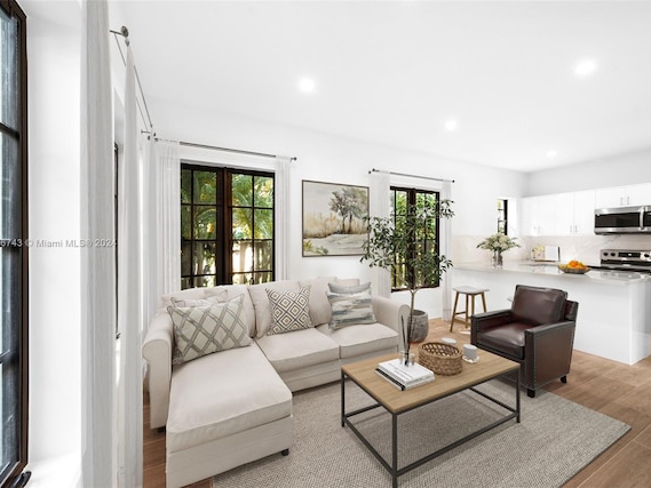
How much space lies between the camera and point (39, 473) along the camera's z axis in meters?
1.32

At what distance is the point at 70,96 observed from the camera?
54.7 inches

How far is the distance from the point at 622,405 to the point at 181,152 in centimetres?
459

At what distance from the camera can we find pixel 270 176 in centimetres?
366

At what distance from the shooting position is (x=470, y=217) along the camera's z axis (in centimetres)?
505

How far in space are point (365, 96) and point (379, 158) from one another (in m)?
1.48

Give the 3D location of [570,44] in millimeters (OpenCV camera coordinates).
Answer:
(1728, -1411, 1965)

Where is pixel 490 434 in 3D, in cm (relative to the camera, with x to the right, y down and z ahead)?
(112, 130, 192)

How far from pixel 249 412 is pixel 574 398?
8.65 feet

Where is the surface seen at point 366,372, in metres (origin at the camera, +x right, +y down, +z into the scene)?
(0.29, 0.89, 1.99)

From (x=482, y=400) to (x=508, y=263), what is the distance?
3940 mm

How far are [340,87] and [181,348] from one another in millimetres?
2576

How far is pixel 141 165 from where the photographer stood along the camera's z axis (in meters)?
2.64

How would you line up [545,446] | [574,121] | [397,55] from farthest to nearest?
[574,121]
[397,55]
[545,446]

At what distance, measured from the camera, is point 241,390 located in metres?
1.76

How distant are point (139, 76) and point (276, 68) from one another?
1227 millimetres

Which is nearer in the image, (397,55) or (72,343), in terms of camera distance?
(72,343)

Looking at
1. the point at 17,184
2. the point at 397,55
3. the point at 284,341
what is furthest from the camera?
the point at 284,341

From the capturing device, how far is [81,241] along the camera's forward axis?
37.0 inches

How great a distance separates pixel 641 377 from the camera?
2646mm

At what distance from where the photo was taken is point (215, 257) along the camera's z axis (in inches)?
133

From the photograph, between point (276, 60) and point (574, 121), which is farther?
point (574, 121)

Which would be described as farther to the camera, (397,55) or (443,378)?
(397,55)
